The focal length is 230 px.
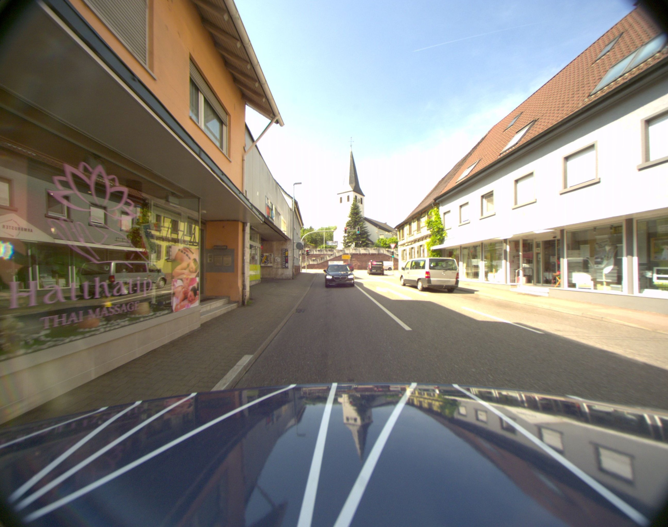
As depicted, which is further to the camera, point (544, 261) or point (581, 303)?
point (544, 261)

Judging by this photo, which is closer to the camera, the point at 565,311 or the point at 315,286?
the point at 565,311

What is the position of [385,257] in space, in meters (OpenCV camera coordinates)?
(12.14, -2.01, 56.43)

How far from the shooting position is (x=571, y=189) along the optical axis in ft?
30.1

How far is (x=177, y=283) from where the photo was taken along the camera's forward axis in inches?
173

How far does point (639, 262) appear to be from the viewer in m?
7.63

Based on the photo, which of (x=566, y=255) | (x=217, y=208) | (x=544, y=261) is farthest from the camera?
(x=544, y=261)

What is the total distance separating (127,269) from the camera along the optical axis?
4530 mm

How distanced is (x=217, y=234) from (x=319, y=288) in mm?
9219

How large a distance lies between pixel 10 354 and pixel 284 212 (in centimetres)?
1455

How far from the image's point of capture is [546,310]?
27.1 feet

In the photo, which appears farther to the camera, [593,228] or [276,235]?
[276,235]

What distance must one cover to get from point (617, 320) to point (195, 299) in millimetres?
12127

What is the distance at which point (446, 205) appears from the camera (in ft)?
59.7

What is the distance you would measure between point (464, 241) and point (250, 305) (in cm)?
1436

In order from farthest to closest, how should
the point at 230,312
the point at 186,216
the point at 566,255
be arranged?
the point at 566,255 → the point at 230,312 → the point at 186,216

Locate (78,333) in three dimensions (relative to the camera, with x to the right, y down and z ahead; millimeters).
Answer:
(-3091, 810, 2828)

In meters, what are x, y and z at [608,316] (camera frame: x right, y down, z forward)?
(8.44, 1.55, 7.25)

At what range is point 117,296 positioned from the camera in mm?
3786

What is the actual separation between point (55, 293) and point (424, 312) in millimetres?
9774

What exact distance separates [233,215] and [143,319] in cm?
322

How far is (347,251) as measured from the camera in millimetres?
56394

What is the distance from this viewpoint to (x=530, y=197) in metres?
11.0
